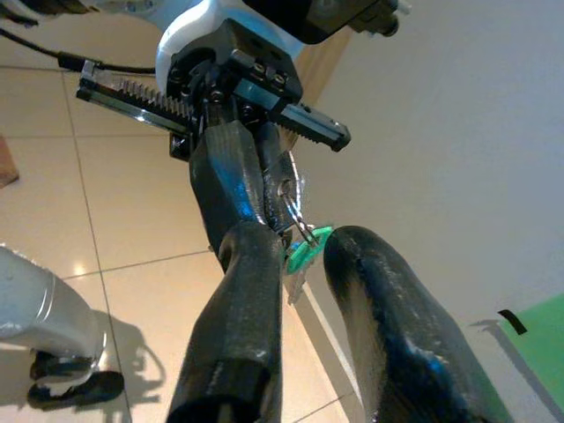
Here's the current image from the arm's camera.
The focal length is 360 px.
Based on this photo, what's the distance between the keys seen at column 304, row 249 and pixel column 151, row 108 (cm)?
Estimated: 8.2 cm.
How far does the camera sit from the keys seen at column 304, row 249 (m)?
The camera is 0.114 m from the keys seen at column 304, row 249.
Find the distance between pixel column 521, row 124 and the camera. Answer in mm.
Its depth is about 535 mm.
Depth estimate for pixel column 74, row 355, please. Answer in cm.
52.5 cm.
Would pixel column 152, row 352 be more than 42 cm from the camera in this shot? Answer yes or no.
Yes
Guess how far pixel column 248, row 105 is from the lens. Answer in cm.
It's 14.6 cm away.
